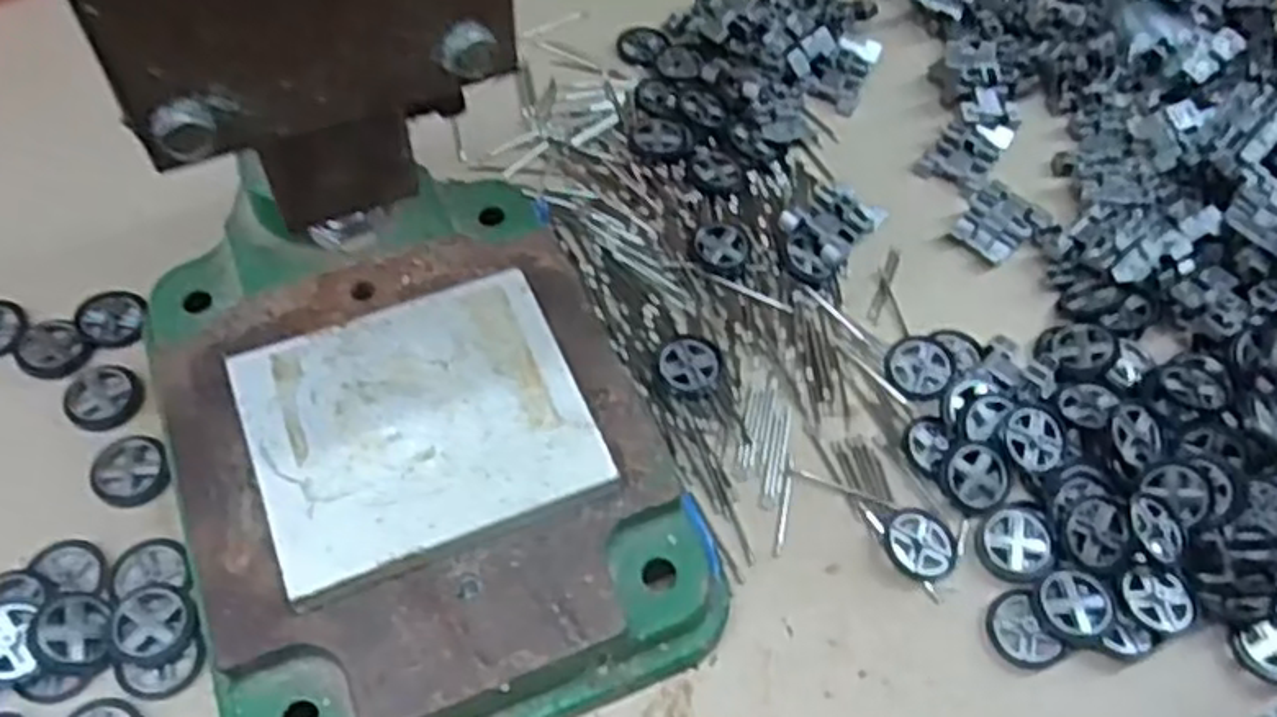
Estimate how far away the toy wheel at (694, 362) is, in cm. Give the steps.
Endpoints: (657, 366), (724, 366)
True span: about 2.7 cm
Apparent span = 724 - 657 = 67 px
Focal length: about 990 px
Depth = focal length * true span / apparent span = 990 * 2.7 / 67 = 39.9 cm
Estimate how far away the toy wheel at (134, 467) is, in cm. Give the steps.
Endpoints: (89, 472), (170, 472)
True span: about 3.0 cm
Apparent span = 170 - 89 = 81 px
Depth = focal length * true span / apparent span = 990 * 3.0 / 81 = 36.7 cm
